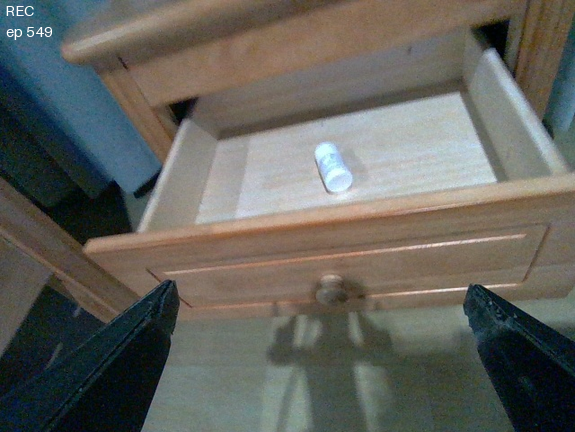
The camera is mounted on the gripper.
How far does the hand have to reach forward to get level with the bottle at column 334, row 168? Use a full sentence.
The gripper's remaining advance to be level with the bottle at column 334, row 168 is 0.280m.
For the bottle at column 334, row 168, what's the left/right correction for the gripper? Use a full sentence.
The lateral move that lines the hand up with the bottle at column 334, row 168 is 0.041m to the right.
